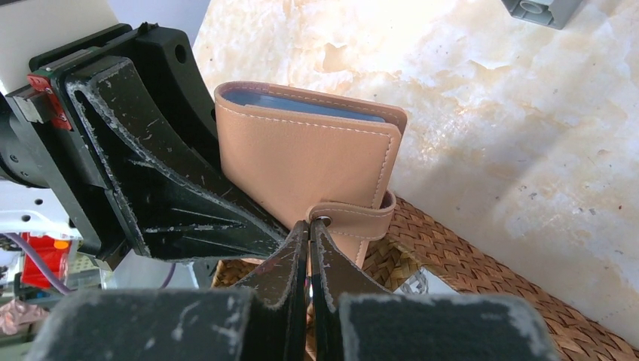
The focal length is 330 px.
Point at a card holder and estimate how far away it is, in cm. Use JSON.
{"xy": [309, 142], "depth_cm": 12.5}
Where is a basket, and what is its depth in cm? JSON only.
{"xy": [420, 244], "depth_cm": 18.6}
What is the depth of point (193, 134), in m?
0.16
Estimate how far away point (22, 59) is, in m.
0.11
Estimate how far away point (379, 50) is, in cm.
27.9
